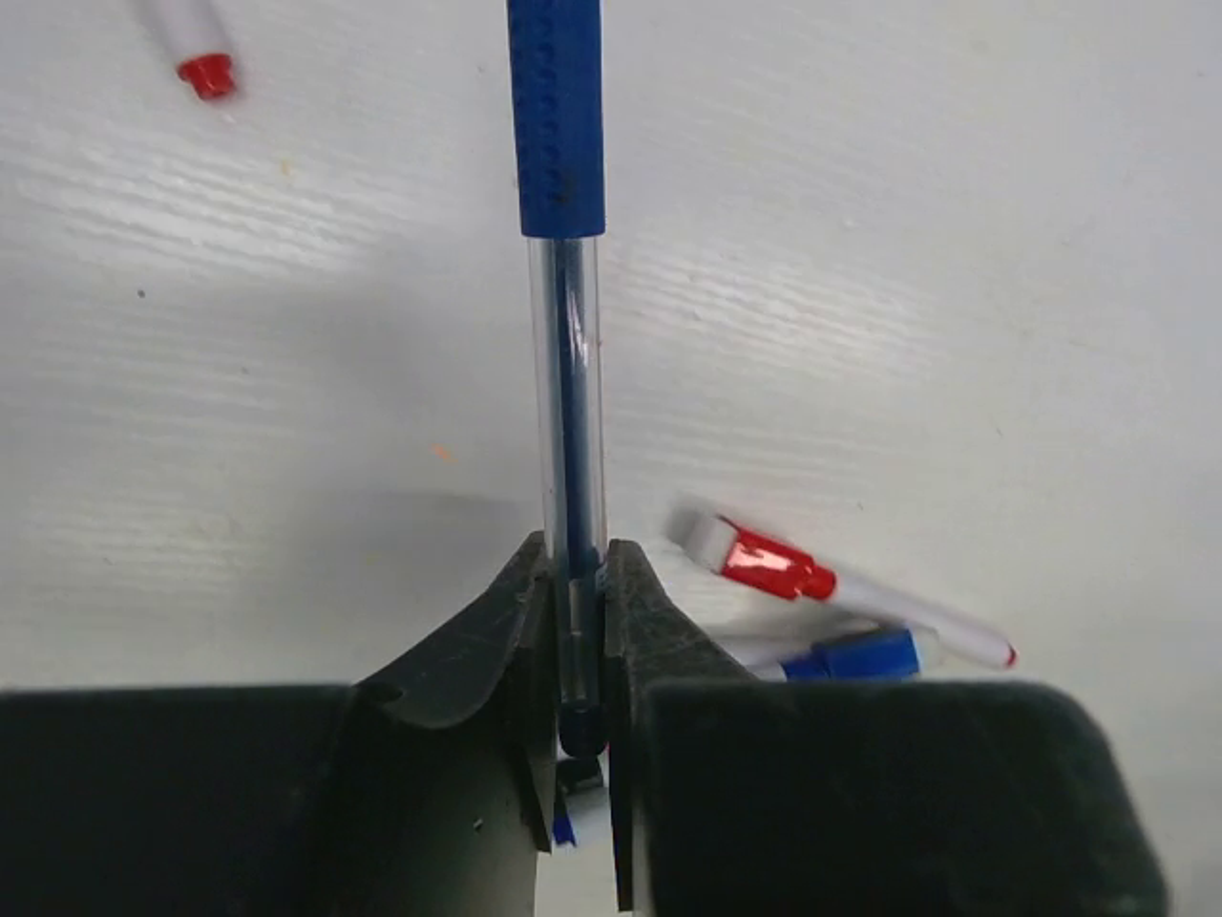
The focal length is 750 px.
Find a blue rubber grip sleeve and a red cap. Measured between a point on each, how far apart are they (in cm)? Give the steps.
Blue rubber grip sleeve: pixel (554, 33), depth: about 8.6 cm
Red cap: pixel (210, 71), depth: about 13.5 cm
Offset in the image plane: about 7.0 cm
Depth offset = 13.5 - 8.6 = 4.9 cm
Distance = sqrt(offset in the image plane^2 + depth offset^2) = sqrt(7.0^2 + 4.9^2) = 8.5 cm
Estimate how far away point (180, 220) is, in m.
0.14
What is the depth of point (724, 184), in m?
0.17
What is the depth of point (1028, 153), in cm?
18.8
